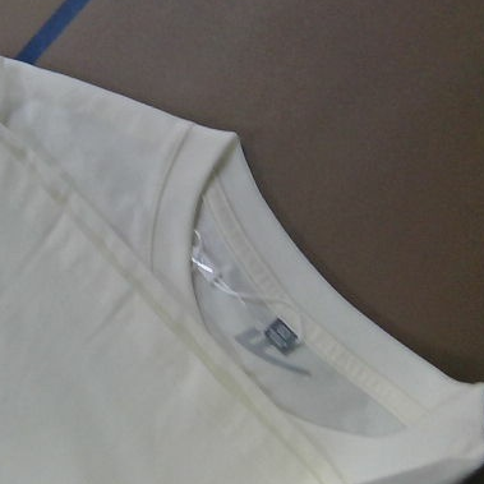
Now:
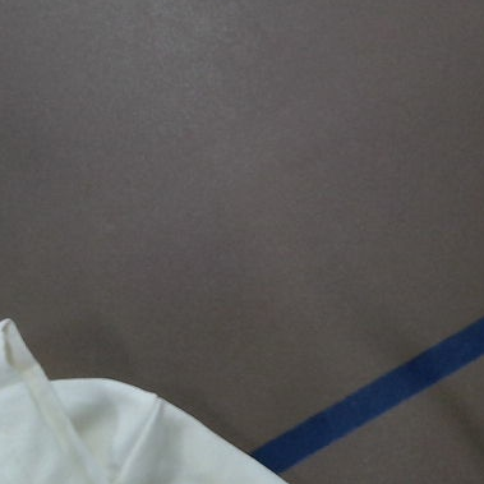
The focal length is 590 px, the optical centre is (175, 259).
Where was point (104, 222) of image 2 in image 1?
out of view
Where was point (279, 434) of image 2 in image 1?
[38, 24]
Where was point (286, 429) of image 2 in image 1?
[42, 20]
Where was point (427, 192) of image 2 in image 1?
out of view
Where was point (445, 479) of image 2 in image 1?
[132, 17]
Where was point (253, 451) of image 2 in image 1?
[27, 38]
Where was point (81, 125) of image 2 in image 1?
out of view
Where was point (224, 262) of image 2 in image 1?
out of view
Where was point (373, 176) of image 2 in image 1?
out of view
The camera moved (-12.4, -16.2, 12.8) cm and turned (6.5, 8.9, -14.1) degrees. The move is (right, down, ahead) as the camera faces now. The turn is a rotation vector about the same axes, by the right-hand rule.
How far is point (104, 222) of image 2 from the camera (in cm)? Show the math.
In image 1: out of view, so can't triangulate
Depth ≈ 19.5 cm
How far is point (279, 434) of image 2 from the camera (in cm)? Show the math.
In image 1: (38, 24)
Lens distortion: small
With the camera's turn undone = (38, 24) rotated by (-6.5, -8.9, 14.1) degrees = (1, 53)
Disparity in y = 53 − 434 = -381 px
Pixels from centre = 53 − 259 = -206 px
Depth = (focal length × move down − pixels from centre × move ahead) ÷ disparity = (590 × (-16.2) − (-206) × 12.8) ÷ (-381) = (-9558 − (-2636.8)) ÷ (-381) = -6921.2 ÷ (-381) = 18.2 cm
